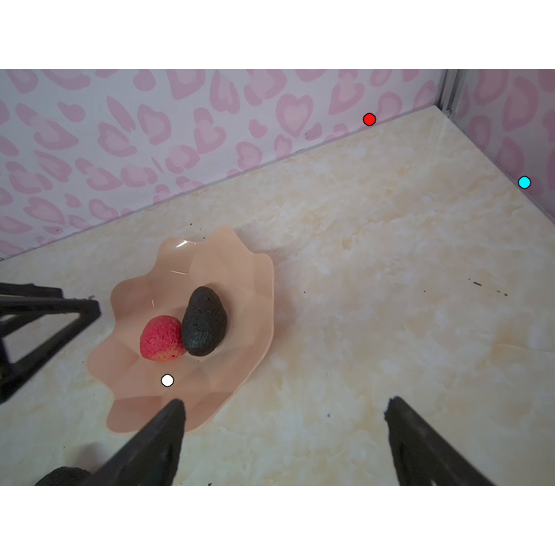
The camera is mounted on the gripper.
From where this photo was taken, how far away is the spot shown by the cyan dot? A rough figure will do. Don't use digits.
Thirty-six centimetres.
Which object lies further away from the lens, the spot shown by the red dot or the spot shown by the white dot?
The spot shown by the red dot.
